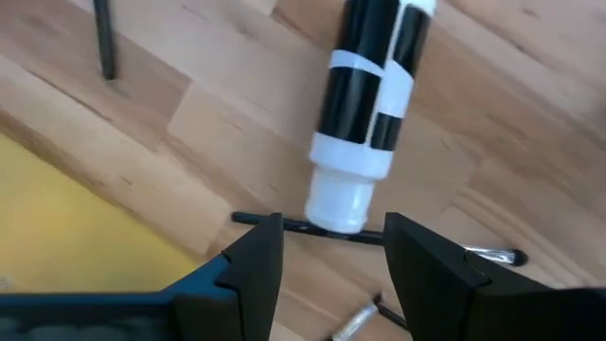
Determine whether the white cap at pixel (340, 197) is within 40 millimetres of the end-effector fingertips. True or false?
true
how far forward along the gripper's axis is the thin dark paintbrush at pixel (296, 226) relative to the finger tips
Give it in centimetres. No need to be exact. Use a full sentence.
The axial distance from the jaws to the thin dark paintbrush at pixel (296, 226) is 4 centimetres.
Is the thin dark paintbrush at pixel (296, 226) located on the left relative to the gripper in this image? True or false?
true
